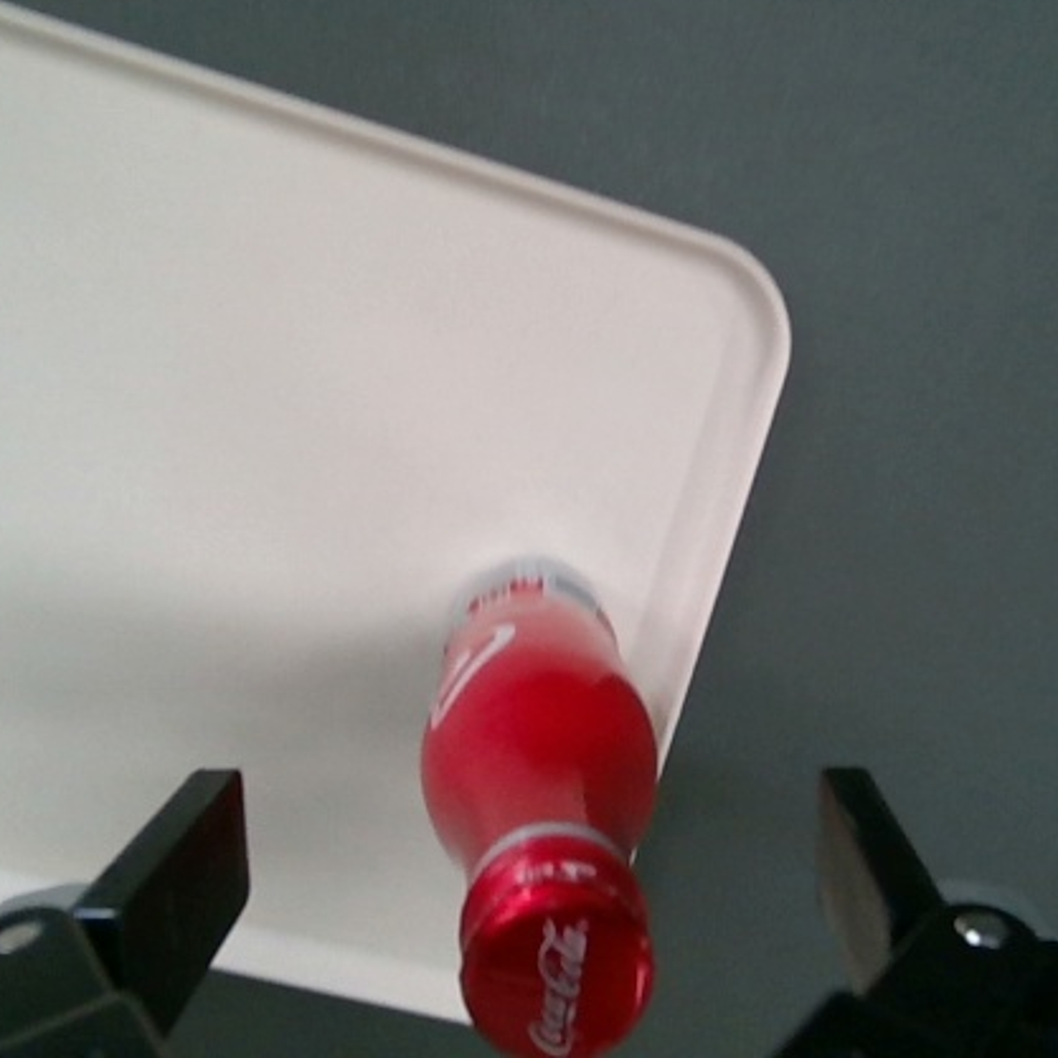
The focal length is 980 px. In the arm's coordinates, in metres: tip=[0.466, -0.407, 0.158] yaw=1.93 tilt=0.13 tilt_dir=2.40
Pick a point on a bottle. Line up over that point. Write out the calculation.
Bottle: at (539, 739)
Going straight down, the gripper lands at: (507, 664)
Offset right in the image ≈ 0.005 m
Offset up in the image ≈ -0.008 m
Image right, in the arm's axes = (cos(yaw), sin(yaw)) = (cos(1.93), sin(1.93)) = (-0.352, 0.936)
Image up, in the arm's axes = (-sin(yaw), cos(yaw)) = (-0.936, -0.352)
Move = offset right · image right + offset up · image up = 0.005 · (-0.352, 0.936) + (-0.008) · (-0.936, -0.352) = (0.006, 0.007) m
Target = tip + move = (0.466, -0.407) + (0.006, 0.007) = (0.472, -0.400) m
Distance to move = √(0.006² + 0.007²) = 0.009 m
Lined up already (within 0.02 m)? 0.009 < 0.02, so yes
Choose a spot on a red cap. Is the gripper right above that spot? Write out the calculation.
Red cap: at (556, 929)
Going straight down, the gripper lands at: (507, 664)
Offset right in the image ≈ 0.005 m
Offset up in the image ≈ -0.020 m
Image right, in the arm's axes = (cos(yaw), sin(yaw)) = (cos(1.93), sin(1.93)) = (-0.352, 0.936)
Image up, in the arm's axes = (-sin(yaw), cos(yaw)) = (-0.936, -0.352)
Move = offset right · image right + offset up · image up = 0.005 · (-0.352, 0.936) + (-0.020) · (-0.936, -0.352) = (0.017, 0.012) m
Target = tip + move = (0.466, -0.407) + (0.017, 0.012) = (0.483, -0.395) m
Distance to move = √(0.017² + 0.012²) = 0.021 m
Lined up (within 0.02 m)? 0.021 ≥ 0.02, so no
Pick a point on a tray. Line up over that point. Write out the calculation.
Tray: at (173, 371)
Going straight down, the gripper lands at: (507, 664)
Offset right in the image ≈ -0.097 m
Offset up in the image ≈ 0.069 m
Image right, in the arm's axes = (cos(yaw), sin(yaw)) = (cos(1.93), sin(1.93)) = (-0.352, 0.936)
Image up, in the arm's axes = (-sin(yaw), cos(yaw)) = (-0.936, -0.352)
Move = offset right · image right + offset up · image up = -0.097 · (-0.352, 0.936) + 0.069 · (-0.936, -0.352) = (-0.030, -0.115) m
Target = tip + move = (0.466, -0.407) + (-0.030, -0.115) = (0.436, -0.522) m
Distance to move = √((-0.030)² + (-0.115)²) = 0.119 m
Lined up already (within 0.02 m)? 0.119 ≥ 0.02, so no
